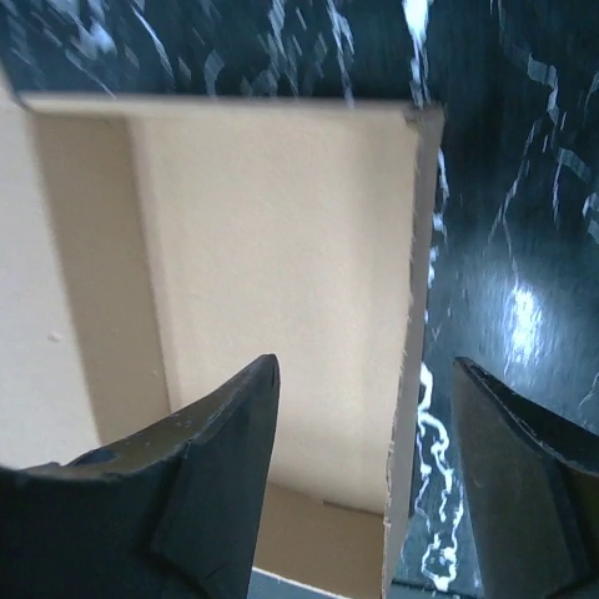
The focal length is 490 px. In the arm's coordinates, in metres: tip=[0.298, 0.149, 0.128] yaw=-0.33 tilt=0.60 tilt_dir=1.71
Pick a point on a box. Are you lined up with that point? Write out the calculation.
Box: pixel (157, 240)
Going straight down, the gripper lands at: (434, 269)
Offset right in the image ≈ -0.171 m
Offset up in the image ≈ 0.007 m
Image right, in the arm's axes = (cos(yaw), sin(yaw)) = (cos(-0.33), sin(-0.33)) = (0.946, -0.324)
Image up, in the arm's axes = (-sin(yaw), cos(yaw)) = (0.324, 0.946)
Move = offset right · image right + offset up · image up = -0.171 · (0.946, -0.324) + 0.007 · (0.324, 0.946) = (-0.159, 0.062) m
New position = tip + move = (0.298, 0.149) + (-0.159, 0.062) = (0.139, 0.211) m
Distance to move = √((-0.159)² + 0.062²) = 0.171 m
Lined up (within 0.02 m)? 0.171 ≥ 0.02, so no
